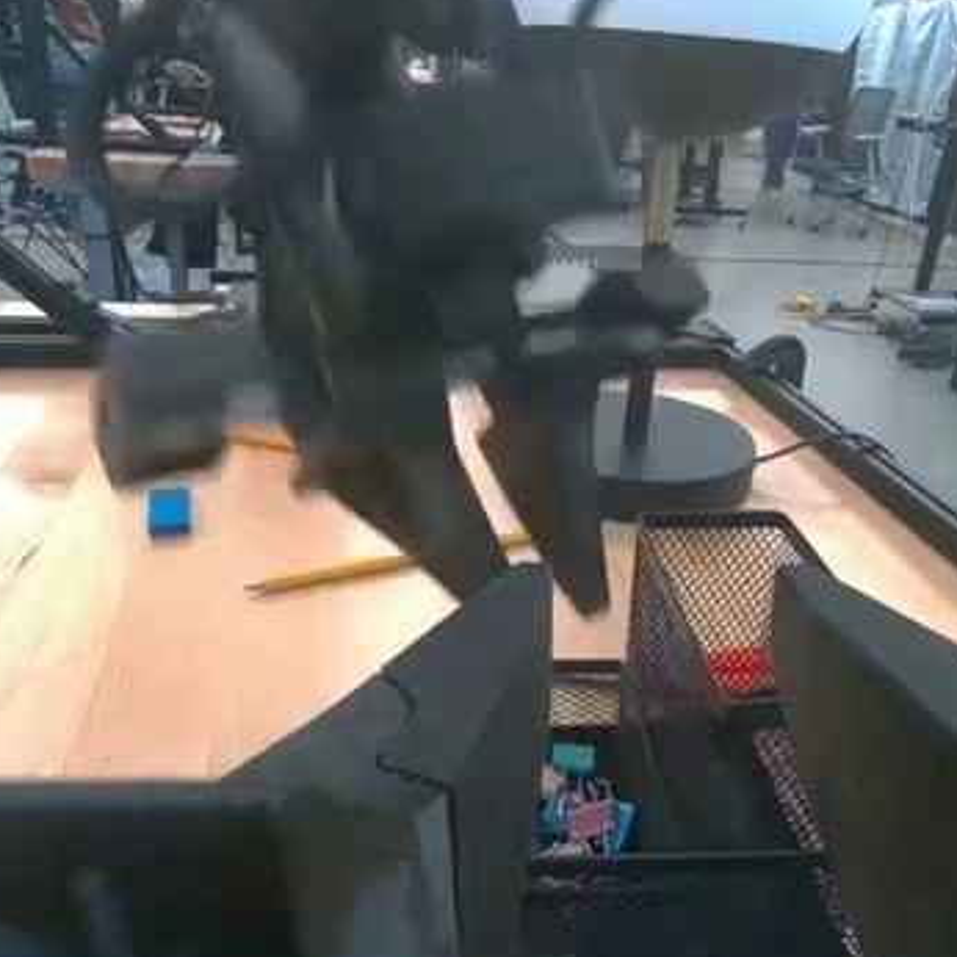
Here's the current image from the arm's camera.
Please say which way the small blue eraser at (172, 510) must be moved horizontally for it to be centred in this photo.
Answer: right
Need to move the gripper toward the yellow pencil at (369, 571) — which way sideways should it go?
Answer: left
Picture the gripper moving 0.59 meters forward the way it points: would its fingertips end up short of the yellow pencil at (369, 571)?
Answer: No.
